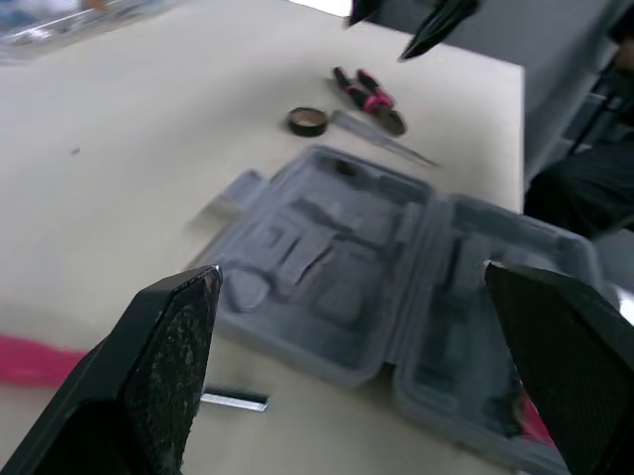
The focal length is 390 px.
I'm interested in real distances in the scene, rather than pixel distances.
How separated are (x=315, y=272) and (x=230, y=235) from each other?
0.061m

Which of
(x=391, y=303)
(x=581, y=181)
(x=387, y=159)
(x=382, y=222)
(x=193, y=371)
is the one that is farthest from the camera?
(x=581, y=181)

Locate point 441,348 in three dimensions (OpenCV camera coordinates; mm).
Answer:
(66, 60, 214)

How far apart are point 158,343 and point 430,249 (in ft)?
0.752

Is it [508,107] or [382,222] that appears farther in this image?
[508,107]

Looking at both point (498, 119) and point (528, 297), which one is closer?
point (528, 297)

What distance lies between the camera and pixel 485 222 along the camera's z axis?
1.009ft

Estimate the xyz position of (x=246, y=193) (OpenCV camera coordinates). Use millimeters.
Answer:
(-54, -33, 287)

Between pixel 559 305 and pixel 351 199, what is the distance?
9.40 inches

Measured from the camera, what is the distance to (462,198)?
0.320m

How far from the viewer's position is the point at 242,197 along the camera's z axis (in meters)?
0.282

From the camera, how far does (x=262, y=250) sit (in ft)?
0.823

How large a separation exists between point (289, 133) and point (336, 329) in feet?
0.782

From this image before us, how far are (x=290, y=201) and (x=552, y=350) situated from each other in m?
0.232

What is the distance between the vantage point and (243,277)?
232 mm

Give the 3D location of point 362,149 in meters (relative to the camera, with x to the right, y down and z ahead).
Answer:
(0.042, -0.089, 0.392)

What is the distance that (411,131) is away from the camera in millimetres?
436

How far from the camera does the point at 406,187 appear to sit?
1.057 feet

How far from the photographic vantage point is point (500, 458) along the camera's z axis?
185mm

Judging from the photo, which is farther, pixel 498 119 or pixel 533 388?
pixel 498 119

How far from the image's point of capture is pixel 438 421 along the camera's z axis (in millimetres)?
187

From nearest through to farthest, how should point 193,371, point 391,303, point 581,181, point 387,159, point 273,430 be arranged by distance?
point 193,371 < point 273,430 < point 391,303 < point 387,159 < point 581,181
